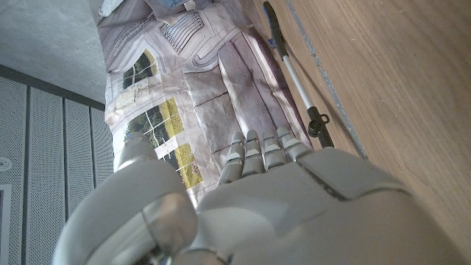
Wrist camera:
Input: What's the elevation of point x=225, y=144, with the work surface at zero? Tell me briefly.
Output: Measured up from the work surface, point x=225, y=144 is at 290 mm.
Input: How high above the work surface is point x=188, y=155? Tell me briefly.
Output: Point x=188, y=155 is 418 mm above the work surface.
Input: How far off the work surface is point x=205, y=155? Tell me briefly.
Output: Measured up from the work surface, point x=205, y=155 is at 366 mm.
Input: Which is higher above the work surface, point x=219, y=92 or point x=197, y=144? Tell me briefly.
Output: The one that's higher is point x=197, y=144.
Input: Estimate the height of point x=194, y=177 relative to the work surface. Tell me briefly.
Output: Measured up from the work surface, point x=194, y=177 is at 420 mm.
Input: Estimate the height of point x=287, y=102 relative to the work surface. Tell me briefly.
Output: Point x=287, y=102 is 18 mm above the work surface.
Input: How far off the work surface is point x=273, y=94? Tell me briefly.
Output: Measured up from the work surface, point x=273, y=94 is at 57 mm.
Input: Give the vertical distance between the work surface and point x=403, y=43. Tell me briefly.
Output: Measured up from the work surface, point x=403, y=43 is at 0 mm.
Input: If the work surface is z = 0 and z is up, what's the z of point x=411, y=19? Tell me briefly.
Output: Relative to the work surface, the height of point x=411, y=19 is 0 mm.
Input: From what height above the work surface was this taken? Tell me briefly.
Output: The lens's height over the work surface is 151 mm.
